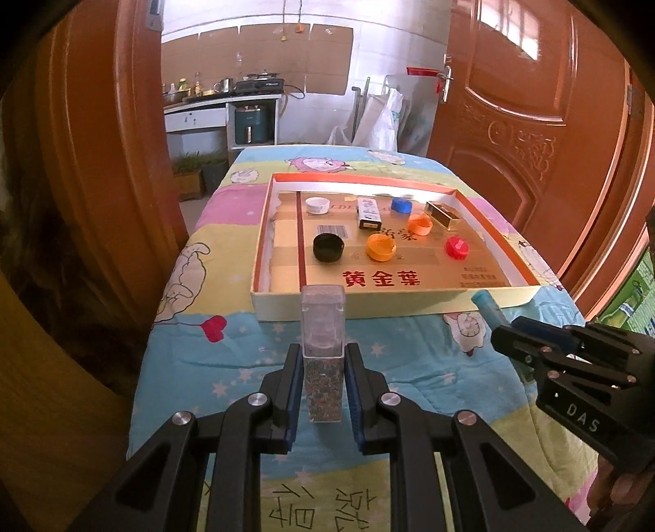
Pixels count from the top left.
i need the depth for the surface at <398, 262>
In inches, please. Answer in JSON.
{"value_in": 9.8}

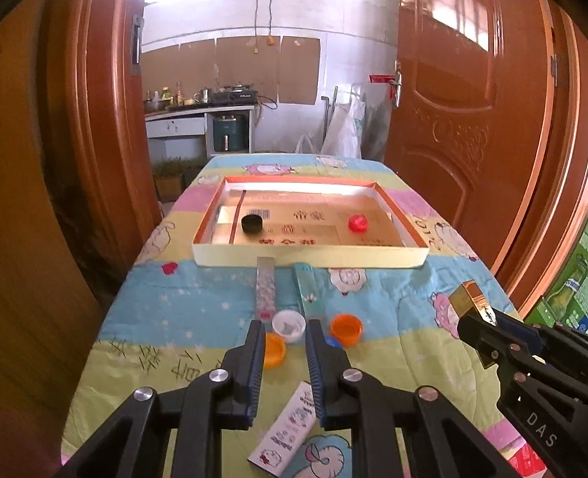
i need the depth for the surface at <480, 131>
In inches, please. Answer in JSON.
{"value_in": 21.2}

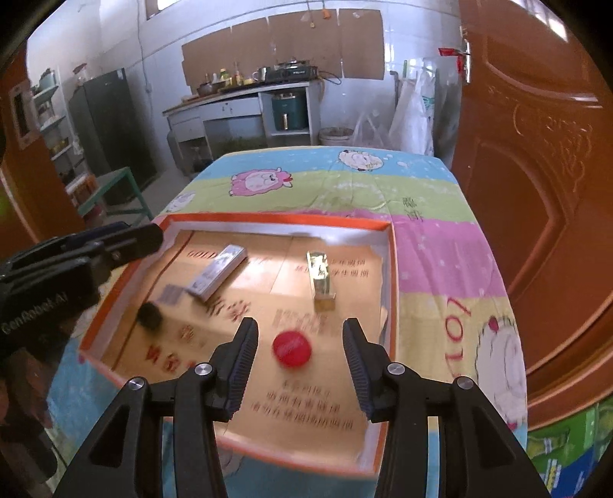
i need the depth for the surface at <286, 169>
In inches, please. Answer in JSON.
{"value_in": 16.6}

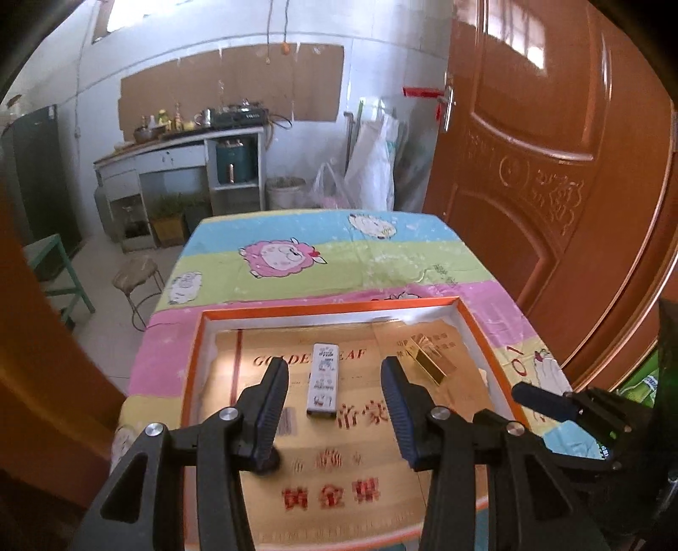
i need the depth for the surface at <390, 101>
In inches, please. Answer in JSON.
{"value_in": 61.6}

